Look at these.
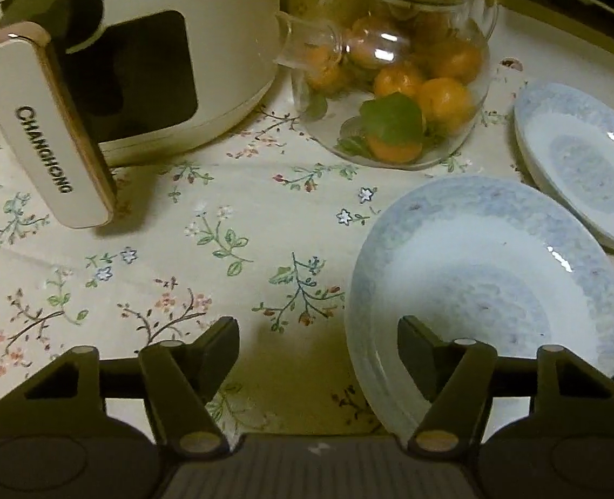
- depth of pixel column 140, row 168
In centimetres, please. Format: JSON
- {"estimate_cm": 23.6}
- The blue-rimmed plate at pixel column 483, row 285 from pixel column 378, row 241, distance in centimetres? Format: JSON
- {"estimate_cm": 7.0}
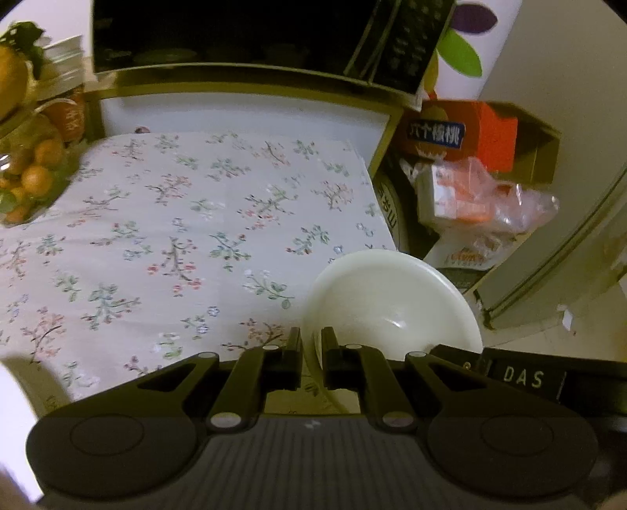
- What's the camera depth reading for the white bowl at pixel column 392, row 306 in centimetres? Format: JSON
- {"estimate_cm": 19.0}
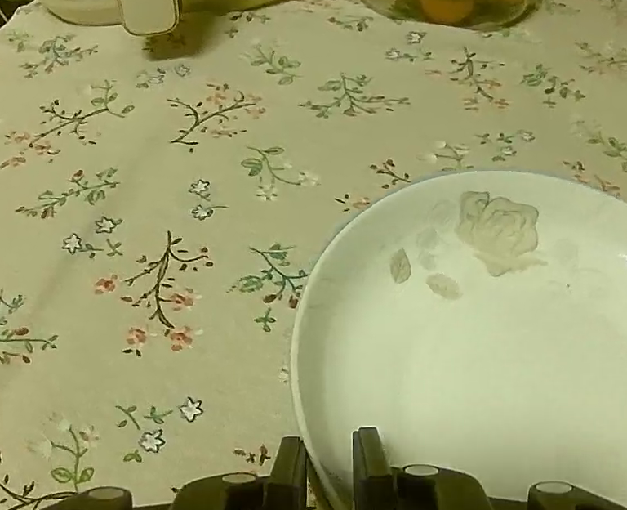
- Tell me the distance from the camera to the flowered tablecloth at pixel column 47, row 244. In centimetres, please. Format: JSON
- {"estimate_cm": 25.9}
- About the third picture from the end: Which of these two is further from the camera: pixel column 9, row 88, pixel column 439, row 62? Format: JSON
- {"estimate": "pixel column 439, row 62"}
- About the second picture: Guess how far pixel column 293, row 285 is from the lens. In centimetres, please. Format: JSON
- {"estimate_cm": 25.9}
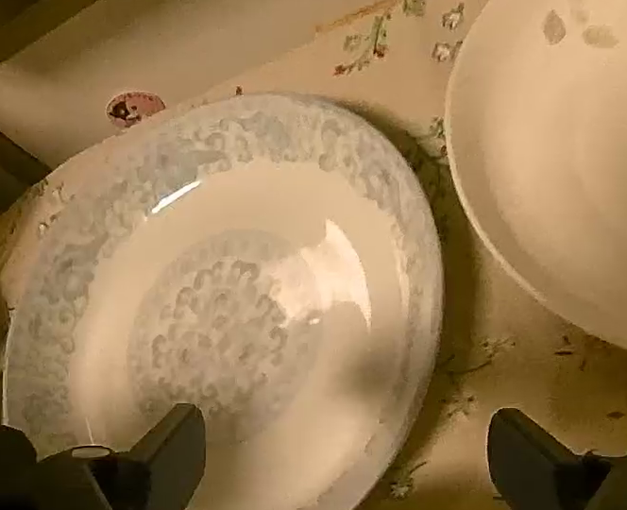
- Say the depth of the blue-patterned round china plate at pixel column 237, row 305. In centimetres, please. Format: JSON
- {"estimate_cm": 25.1}
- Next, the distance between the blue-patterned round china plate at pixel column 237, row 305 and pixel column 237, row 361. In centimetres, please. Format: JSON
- {"estimate_cm": 2.1}
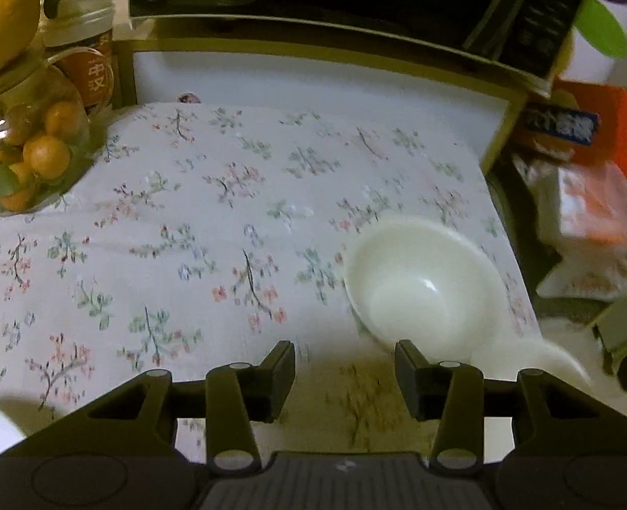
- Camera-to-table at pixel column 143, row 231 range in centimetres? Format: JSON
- {"estimate_cm": 27.2}
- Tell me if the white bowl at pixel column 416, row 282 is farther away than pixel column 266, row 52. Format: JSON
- {"estimate": false}
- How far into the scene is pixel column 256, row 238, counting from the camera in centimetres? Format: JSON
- {"estimate_cm": 28.4}
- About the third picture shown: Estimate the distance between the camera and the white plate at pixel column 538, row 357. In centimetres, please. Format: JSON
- {"estimate_cm": 19.5}
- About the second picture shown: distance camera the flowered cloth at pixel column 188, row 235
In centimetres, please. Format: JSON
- {"estimate_cm": 26.2}
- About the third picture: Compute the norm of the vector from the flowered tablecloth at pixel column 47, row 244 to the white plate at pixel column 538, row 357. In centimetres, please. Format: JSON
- {"estimate_cm": 21.3}
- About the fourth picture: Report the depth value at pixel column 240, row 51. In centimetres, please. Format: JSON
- {"estimate_cm": 31.8}
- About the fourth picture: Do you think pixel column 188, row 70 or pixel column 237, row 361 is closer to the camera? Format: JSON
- {"estimate": "pixel column 237, row 361"}
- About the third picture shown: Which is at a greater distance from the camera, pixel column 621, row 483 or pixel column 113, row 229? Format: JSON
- {"estimate": "pixel column 113, row 229"}
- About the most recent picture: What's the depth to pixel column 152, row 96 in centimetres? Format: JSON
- {"estimate_cm": 39.3}
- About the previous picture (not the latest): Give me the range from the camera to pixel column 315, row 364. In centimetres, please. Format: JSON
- {"estimate_cm": 22.7}
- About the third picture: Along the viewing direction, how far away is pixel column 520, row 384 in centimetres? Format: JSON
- {"estimate_cm": 18.9}
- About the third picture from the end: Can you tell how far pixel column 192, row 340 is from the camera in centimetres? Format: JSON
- {"estimate_cm": 23.0}
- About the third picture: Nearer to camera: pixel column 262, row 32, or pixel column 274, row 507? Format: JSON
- {"estimate": "pixel column 274, row 507"}
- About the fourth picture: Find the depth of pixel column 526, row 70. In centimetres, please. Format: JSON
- {"estimate_cm": 23.0}
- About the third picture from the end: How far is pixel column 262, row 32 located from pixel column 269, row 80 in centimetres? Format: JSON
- {"estimate_cm": 4.9}
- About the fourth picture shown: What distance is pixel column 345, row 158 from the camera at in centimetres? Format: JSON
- {"estimate_cm": 23.9}
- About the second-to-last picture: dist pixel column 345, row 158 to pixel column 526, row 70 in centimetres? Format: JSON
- {"estimate_cm": 7.1}
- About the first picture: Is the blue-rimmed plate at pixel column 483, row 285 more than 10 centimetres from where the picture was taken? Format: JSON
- {"estimate": true}
